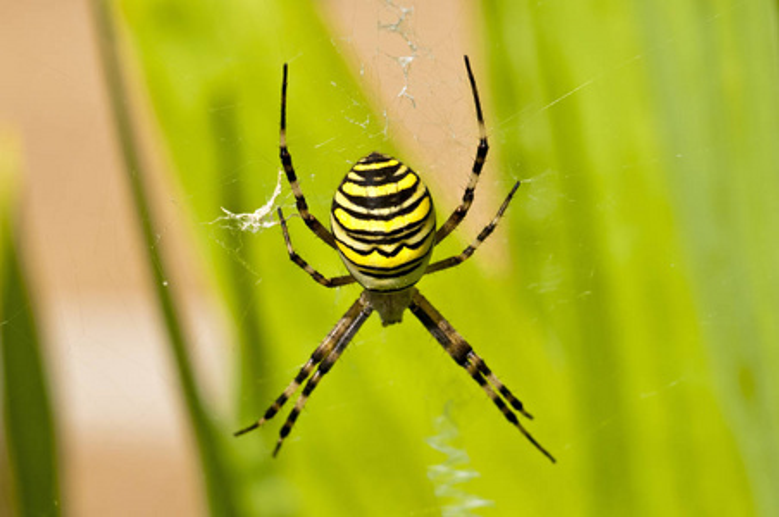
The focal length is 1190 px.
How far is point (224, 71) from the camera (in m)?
0.110
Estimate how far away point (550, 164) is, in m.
0.108
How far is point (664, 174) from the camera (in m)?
0.108
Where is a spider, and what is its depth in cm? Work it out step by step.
Location: (386, 262)
Edges: (280, 448), (286, 66)
Size in pixels = sqrt((286 - 280)^2 + (448 - 66)^2) = 382 px
Physical size ≈ 3.8 cm
Depth = focal length * physical size / size in pixels = 1190 * 3.8 / 382 = 11.8 cm
